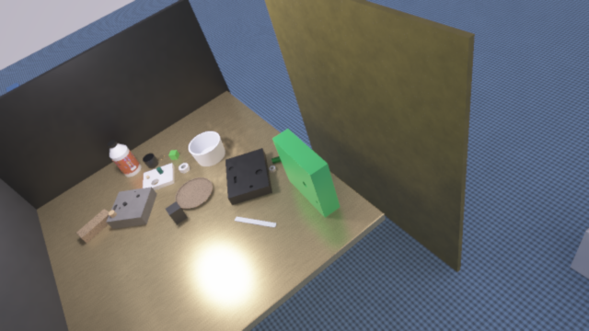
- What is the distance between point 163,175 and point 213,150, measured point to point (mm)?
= 212
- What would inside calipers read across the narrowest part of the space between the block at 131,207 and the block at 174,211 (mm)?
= 91
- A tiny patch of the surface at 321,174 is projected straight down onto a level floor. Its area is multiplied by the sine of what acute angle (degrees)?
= 1
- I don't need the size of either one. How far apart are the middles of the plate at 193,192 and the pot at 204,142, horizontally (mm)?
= 179
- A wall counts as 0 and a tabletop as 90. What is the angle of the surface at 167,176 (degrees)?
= 86
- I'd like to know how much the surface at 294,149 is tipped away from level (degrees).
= 0
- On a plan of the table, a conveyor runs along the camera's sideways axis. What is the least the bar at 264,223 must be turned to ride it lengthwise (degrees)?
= 20
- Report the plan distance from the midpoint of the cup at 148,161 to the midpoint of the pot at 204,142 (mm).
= 236
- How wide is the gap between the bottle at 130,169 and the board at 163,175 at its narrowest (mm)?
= 47
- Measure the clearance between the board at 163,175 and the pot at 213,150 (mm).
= 90
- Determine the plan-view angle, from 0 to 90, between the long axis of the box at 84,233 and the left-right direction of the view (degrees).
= 49
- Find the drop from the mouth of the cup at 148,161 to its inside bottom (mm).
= 36
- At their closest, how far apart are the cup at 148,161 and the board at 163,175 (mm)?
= 25
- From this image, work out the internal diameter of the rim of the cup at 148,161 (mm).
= 43
